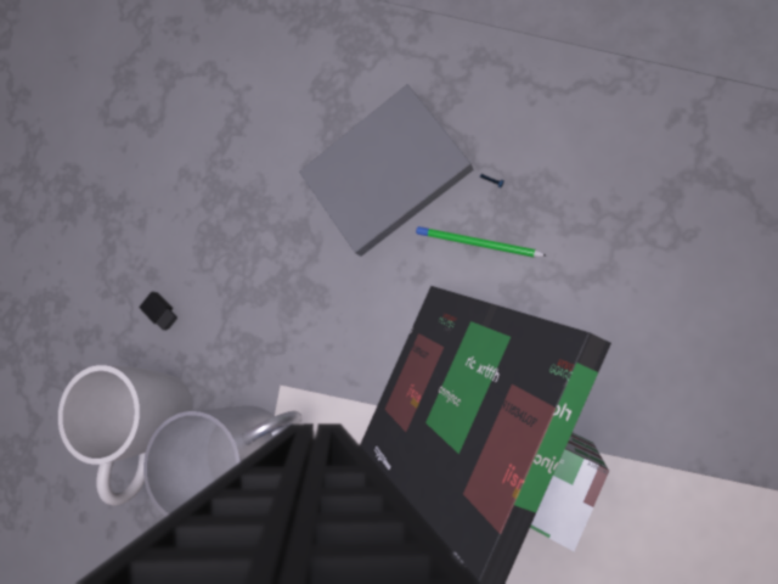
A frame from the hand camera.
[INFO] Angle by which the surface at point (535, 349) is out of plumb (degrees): 35
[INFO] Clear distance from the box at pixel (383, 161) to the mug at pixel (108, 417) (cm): 20
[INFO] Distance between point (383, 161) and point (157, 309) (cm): 26
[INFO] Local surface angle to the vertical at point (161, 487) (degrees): 0
